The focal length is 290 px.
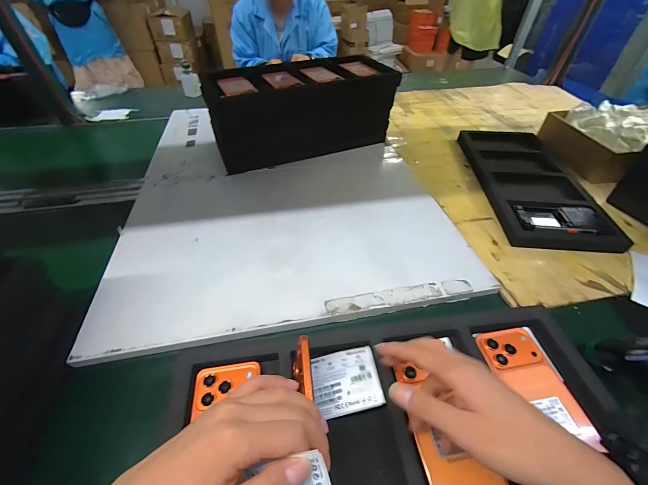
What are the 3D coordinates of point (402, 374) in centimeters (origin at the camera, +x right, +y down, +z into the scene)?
(9.5, 16.1, 35.3)

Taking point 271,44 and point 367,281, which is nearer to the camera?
point 367,281

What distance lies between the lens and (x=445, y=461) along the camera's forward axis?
0.29 m

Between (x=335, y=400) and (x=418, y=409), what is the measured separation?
10.5 cm

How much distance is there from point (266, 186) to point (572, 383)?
679 millimetres

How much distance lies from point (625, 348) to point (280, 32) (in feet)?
5.09

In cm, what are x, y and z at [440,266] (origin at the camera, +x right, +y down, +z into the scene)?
(21.6, 4.5, 54.1)

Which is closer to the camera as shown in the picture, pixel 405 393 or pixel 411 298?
pixel 405 393

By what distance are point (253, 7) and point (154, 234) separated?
1.22m

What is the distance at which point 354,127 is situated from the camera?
846 mm

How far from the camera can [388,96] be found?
805 millimetres

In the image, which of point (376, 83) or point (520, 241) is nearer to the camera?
point (520, 241)

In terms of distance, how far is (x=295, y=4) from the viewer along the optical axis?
1.27 m

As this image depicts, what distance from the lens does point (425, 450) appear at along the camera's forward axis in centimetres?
29.8

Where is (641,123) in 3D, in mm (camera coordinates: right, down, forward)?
(867, -326, 796)

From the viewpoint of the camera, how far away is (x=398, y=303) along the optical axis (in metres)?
0.49

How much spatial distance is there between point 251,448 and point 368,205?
556mm

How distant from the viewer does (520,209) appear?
0.64m

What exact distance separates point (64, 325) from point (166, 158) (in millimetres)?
524

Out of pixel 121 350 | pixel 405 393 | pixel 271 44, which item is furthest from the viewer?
pixel 271 44

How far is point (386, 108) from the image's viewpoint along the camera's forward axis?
82.5 centimetres

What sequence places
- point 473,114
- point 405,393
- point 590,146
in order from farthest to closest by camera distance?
point 473,114 > point 590,146 > point 405,393

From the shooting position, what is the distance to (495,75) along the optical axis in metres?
1.77
